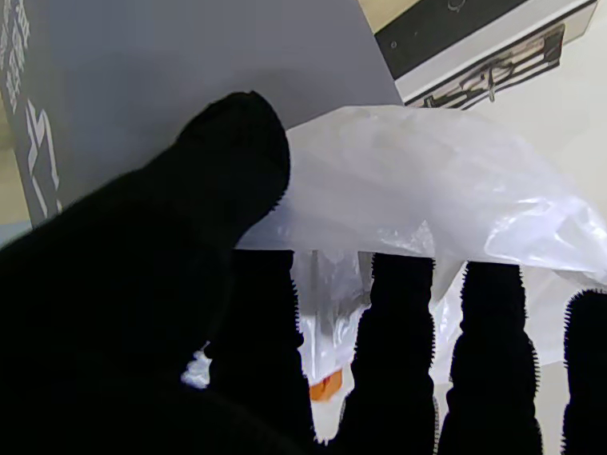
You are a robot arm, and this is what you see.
Query: Which of these is closer to the viewer: pixel [473, 21] or pixel [597, 57]?
[A] pixel [597, 57]
[B] pixel [473, 21]
Result: A
Query: Which of these is closer to the viewer: pixel [443, 23] or pixel [605, 79]?
[A] pixel [443, 23]
[B] pixel [605, 79]
Result: B
Query: Which of these is closer to the viewer: pixel [145, 28] or pixel [510, 21]?
[A] pixel [145, 28]
[B] pixel [510, 21]
Result: A
Query: Pixel [605, 71] — depth?
[A] 7.3 inches
[B] 14.4 inches
[C] 56.1 inches
[D] 28.4 inches
Result: B
Query: How far apart, point to point, are pixel [145, 28] and pixel [605, 79]?
[A] 29.0 inches
[B] 15.5 inches
Result: B
Query: How far are pixel [443, 23] and pixel [597, 57] from each other?
[A] 4.3 inches
[B] 2.1 inches
[C] 3.0 inches
[D] 6.2 inches
Result: D
